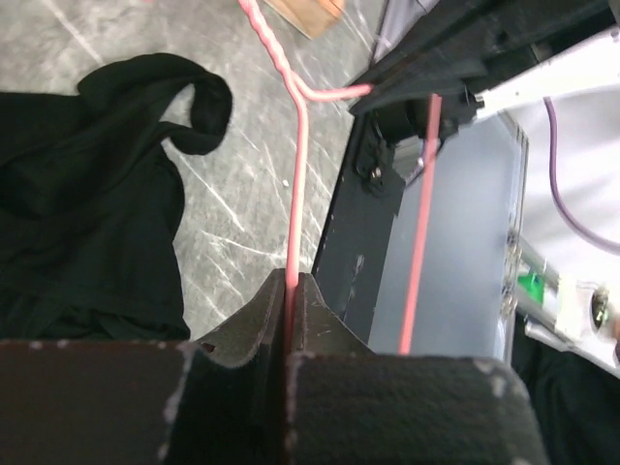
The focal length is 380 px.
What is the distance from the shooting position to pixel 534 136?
3.373 feet

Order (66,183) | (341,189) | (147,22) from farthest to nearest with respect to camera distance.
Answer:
(341,189) → (147,22) → (66,183)

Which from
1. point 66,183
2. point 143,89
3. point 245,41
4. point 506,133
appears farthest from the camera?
point 506,133

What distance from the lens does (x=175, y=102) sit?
37.0cm

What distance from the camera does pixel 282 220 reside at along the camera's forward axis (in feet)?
1.455

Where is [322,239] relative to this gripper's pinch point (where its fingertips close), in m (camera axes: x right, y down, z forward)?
(0.023, -0.012, 0.335)

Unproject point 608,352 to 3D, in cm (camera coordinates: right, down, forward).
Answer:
(73.9, 28.9, 92.4)

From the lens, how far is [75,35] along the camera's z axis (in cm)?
31.8

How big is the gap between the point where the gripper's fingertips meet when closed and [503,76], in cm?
16.6

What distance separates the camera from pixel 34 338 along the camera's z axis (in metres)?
0.248

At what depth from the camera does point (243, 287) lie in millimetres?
402

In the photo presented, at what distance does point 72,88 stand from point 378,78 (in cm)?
26.3

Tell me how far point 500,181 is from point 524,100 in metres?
0.458

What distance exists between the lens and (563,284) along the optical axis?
39.79 inches

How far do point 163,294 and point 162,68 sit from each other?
19.8 cm

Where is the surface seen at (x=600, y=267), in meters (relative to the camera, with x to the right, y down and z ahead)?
(1.062, 0.120, 1.365)

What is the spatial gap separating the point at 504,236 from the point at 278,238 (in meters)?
0.619

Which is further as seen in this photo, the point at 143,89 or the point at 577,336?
the point at 577,336

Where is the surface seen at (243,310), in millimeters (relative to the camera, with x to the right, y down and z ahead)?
(-17, 20, 100)

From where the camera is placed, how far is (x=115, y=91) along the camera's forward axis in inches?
12.27

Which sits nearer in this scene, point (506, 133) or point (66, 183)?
point (66, 183)

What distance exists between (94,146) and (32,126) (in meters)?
0.041

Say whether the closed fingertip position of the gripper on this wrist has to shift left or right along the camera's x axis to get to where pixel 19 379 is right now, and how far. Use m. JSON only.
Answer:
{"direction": "left", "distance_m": 0.019}

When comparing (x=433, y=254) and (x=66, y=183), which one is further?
(x=433, y=254)

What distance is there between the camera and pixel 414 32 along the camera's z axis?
7.31 inches

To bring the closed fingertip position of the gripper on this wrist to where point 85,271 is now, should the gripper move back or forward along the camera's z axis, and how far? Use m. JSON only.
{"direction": "forward", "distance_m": 0.109}

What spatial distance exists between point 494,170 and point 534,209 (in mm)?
588
